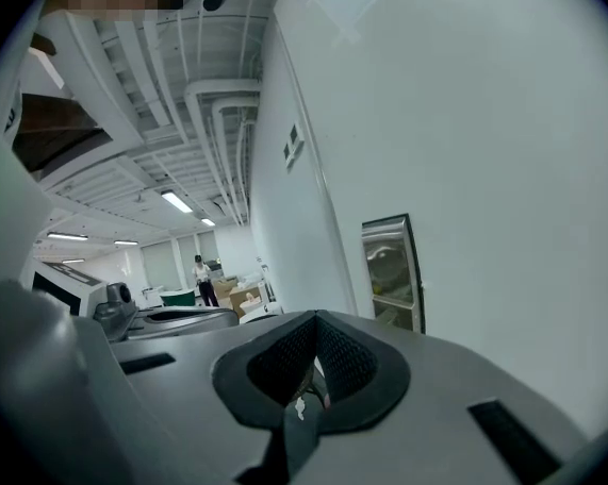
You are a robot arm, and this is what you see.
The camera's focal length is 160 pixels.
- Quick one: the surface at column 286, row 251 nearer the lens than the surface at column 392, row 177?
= no
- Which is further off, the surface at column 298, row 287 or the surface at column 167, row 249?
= surface at column 167, row 249
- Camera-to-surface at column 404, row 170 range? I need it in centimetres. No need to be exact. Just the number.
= 14
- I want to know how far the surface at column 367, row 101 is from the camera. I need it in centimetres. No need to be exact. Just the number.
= 14
